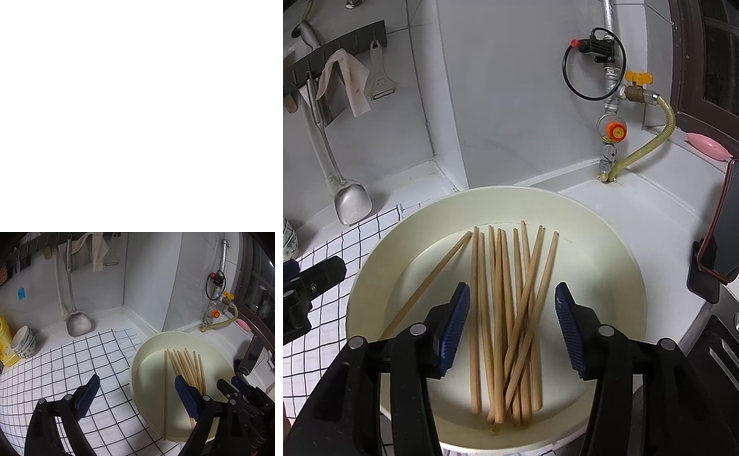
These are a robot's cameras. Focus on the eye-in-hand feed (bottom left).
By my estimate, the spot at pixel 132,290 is thirty-nine centimetres from the camera.
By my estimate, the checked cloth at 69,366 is twenty-six centimetres from the camera.
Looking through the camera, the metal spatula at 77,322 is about thirty-two centimetres away.
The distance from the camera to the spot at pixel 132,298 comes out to forty-one centimetres.
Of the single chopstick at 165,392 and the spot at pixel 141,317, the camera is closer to the single chopstick at 165,392.
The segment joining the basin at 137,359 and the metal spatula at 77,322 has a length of twenty-five centimetres.
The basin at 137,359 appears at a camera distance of twenty-four centimetres.
